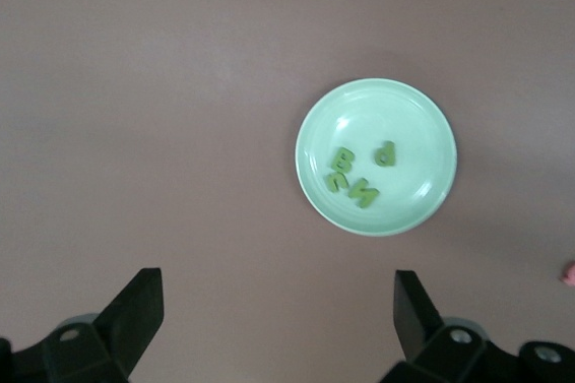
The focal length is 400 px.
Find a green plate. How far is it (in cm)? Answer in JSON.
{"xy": [368, 113], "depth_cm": 51.3}
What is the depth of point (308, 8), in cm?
51.4
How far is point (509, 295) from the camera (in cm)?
51.4
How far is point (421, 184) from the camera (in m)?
0.508
